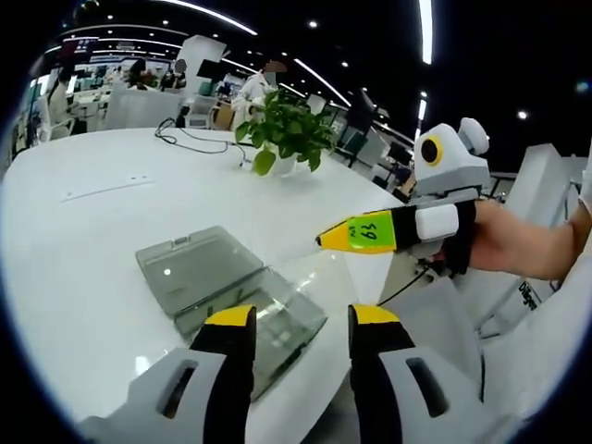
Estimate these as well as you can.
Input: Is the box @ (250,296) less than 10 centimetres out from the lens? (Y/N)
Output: N.
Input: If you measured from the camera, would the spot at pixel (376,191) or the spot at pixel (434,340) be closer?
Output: That's the spot at pixel (434,340).
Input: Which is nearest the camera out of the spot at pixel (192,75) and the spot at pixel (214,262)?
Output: Going with the spot at pixel (214,262).
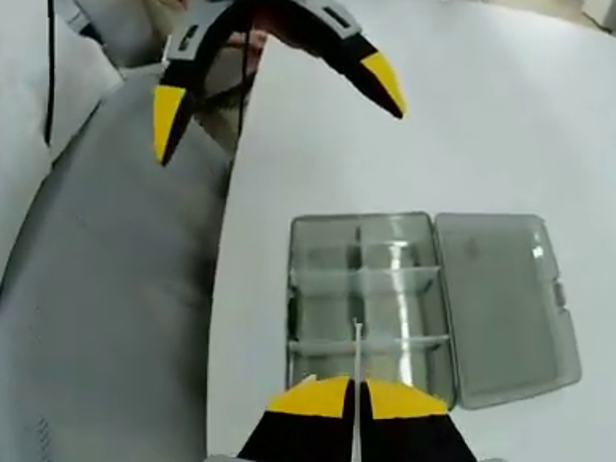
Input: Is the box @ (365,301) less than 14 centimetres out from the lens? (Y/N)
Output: N.
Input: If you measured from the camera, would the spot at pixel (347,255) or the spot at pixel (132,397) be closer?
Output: That's the spot at pixel (132,397).
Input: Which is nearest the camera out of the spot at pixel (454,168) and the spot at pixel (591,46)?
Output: Going with the spot at pixel (454,168).
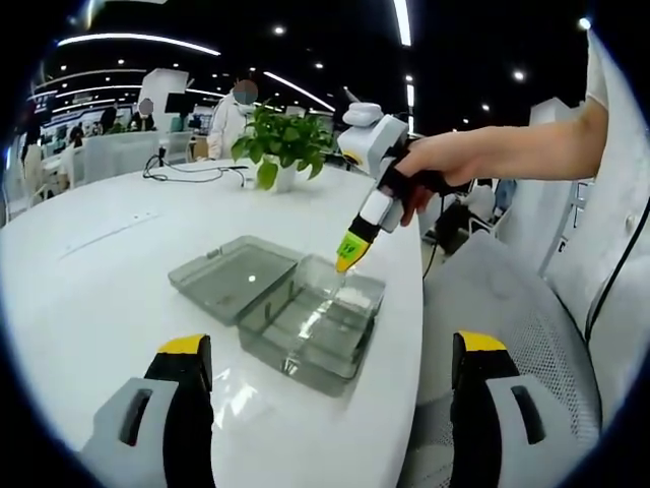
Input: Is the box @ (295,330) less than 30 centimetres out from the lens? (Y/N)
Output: Y.
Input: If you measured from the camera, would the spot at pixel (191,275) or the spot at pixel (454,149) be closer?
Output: That's the spot at pixel (454,149).
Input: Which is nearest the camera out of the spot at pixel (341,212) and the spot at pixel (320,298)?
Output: Going with the spot at pixel (320,298).
